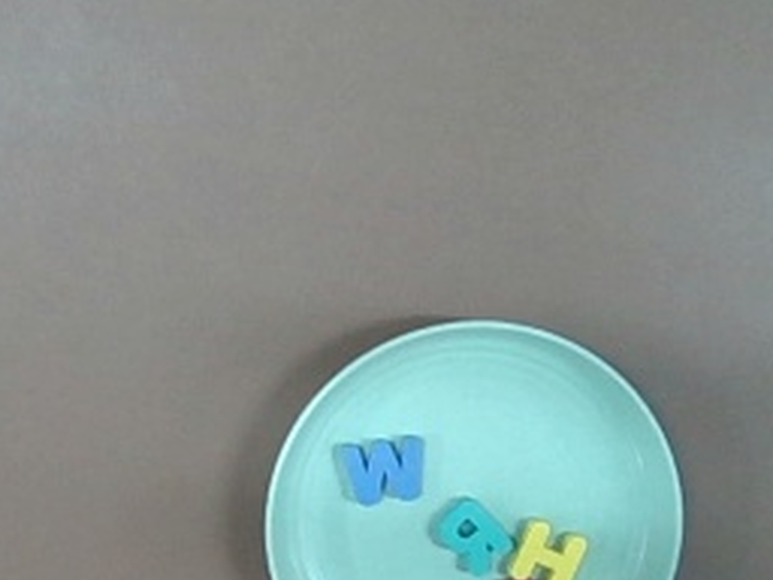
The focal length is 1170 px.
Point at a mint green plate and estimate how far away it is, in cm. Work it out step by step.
Location: (526, 424)
Edges: (267, 522), (680, 522)
Size in the image = 680 - 267 = 413 px
True size: about 19.8 cm
Distance = focal length * true size / size in the image = 1170 * 19.8 / 413 = 56.1 cm
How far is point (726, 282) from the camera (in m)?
0.569
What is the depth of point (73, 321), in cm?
57.6
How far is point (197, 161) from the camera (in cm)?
56.4
